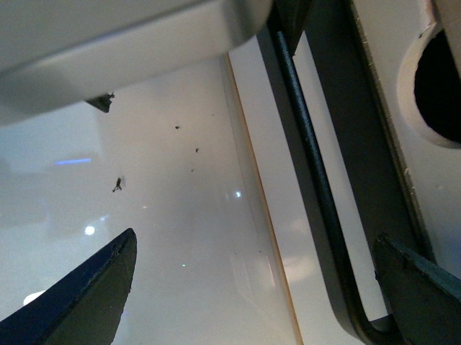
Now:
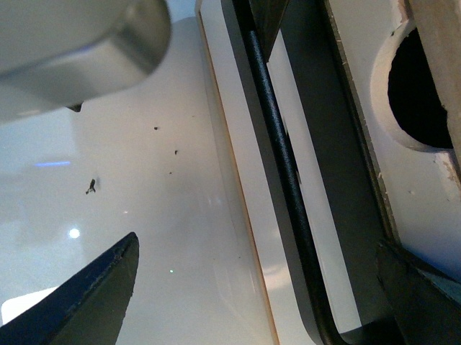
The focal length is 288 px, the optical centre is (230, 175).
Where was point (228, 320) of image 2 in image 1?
[247, 312]
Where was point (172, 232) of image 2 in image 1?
[193, 227]
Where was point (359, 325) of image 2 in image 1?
[386, 314]
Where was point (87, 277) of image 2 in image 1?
on the gripper
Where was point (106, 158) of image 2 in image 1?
[130, 156]
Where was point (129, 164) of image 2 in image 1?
[151, 161]
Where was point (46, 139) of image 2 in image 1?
[73, 138]
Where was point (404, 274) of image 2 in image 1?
on the gripper
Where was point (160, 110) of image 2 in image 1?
[180, 109]
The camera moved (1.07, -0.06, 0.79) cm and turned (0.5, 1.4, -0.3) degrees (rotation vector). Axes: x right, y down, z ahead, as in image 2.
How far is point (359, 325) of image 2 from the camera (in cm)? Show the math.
In image 1: (386, 314)
Lens distortion: small
With the camera's turn undone = (386, 314) rotated by (-0.5, -1.4, 0.3) degrees = (377, 316)
Disparity in x = 377 − 359 = 18 px
Pixels from centre = 377 − 230 = 147 px
Depth = (focal length × move right − pixels from centre × move ahead) ÷ disparity = (288 × 1.07 − 147 × 0.79) ÷ 18 = (308.16 − 116.13) ÷ 18 = 192.03 ÷ 18 = 10.7 cm
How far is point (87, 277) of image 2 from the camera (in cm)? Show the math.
In image 1: it moves with the camera, so can't triangulate
Depth ≈ 7.5 cm
